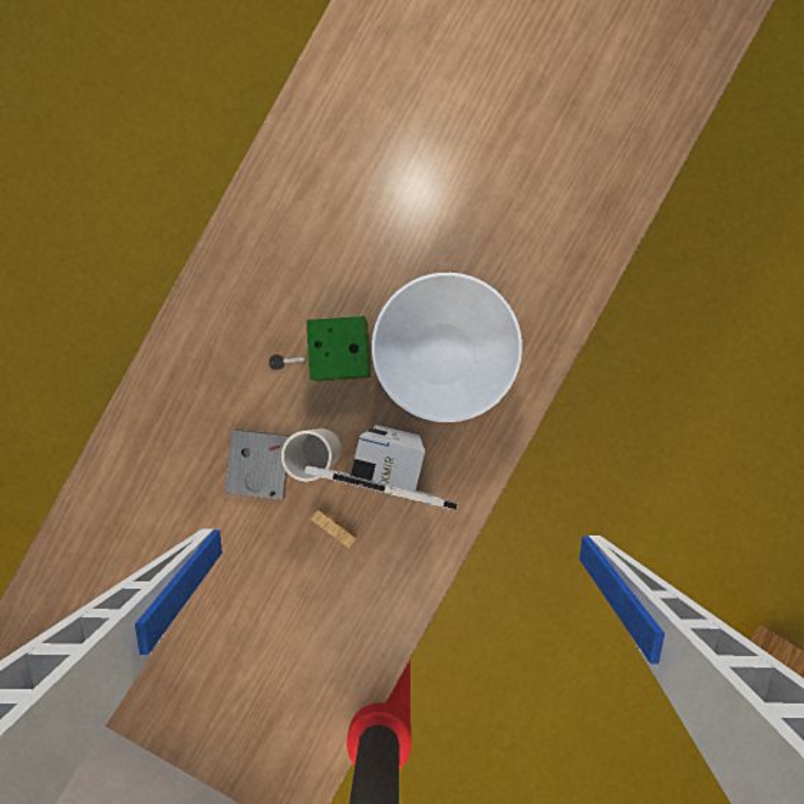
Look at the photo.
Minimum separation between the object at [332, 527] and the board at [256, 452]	4.9 centimeters
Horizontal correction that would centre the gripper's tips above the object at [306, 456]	12.5 centimeters
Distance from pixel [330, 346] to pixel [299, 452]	15.4 centimeters
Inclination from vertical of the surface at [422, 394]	47°
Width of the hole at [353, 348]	1.4 centimeters
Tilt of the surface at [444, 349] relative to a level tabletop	0°
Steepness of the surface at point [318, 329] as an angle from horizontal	0°
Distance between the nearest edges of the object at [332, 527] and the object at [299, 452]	5.4 centimeters
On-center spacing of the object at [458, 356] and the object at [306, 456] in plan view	21.9 centimeters
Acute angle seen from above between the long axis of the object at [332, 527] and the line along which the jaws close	35°
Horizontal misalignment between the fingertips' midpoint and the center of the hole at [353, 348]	13.6 centimeters
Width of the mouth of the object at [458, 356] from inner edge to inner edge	17.9 centimeters
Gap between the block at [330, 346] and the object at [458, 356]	1.5 centimeters
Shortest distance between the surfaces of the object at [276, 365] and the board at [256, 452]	9.2 centimeters
